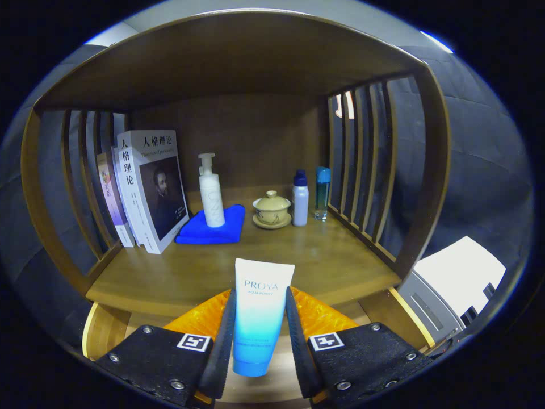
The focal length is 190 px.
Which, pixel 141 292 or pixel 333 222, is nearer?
pixel 141 292

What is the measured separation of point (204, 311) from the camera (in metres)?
0.093

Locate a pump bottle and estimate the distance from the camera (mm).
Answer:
(211, 193), 374 mm

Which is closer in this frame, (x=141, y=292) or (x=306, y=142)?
(x=141, y=292)

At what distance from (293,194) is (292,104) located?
0.276 m

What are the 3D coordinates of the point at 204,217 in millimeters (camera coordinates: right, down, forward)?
(-164, 36, 430)

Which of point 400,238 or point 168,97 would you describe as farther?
point 400,238

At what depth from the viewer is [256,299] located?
124 millimetres

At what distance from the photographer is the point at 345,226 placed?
0.411 meters

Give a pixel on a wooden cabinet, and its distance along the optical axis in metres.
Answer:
[209, 272], 0.269 metres

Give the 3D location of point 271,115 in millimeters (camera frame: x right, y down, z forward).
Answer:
(2, -263, 426)

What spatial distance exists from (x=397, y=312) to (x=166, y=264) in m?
0.411

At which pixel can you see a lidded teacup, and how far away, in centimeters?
(271, 209), 38.0 centimeters

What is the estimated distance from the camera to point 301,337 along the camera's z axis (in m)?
0.065

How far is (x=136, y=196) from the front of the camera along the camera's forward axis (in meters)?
0.258

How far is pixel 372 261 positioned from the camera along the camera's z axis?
0.283 metres

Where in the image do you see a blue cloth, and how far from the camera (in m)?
(217, 236), 0.356 m

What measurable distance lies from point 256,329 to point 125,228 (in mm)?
357

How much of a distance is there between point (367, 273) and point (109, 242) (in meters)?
0.496

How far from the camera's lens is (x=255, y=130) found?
436 mm

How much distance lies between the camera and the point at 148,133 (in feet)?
0.870
